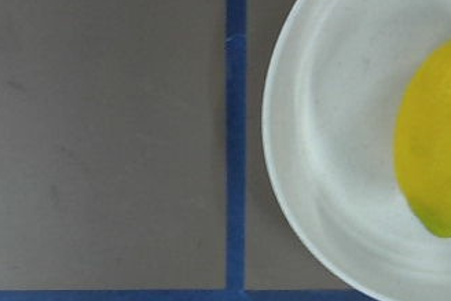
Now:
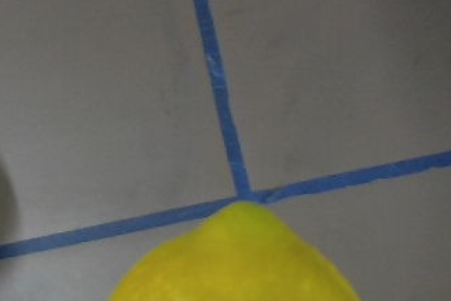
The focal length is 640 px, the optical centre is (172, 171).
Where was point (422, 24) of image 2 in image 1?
[23, 139]
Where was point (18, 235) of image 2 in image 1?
out of view
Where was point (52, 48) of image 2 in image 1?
out of view
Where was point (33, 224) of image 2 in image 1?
out of view
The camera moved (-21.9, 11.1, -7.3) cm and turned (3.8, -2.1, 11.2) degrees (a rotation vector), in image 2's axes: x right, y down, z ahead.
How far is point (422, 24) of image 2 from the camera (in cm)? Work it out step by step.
Same point in image 1: (23, 139)
Lens distortion: small
With the camera's turn undone = (23, 139) rotated by (-3.8, 2.1, -11.2) degrees = (48, 208)
Disparity in x = 48 - 422 = -374 px
Pixels from centre = 48 - 172 = -124 px
Depth = (focal length · move right - pixels from centre · move ahead) / disparity = (640 · (-21.9) - (-124) · (-7.3)) / (-374) = (-14016 - 905.2) / (-374) = -14921.2 / (-374) = 39.9 cm
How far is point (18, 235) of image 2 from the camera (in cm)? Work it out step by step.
Same point in image 1: out of view, so can't triangulate
Depth by eye ≈ 43.0 cm
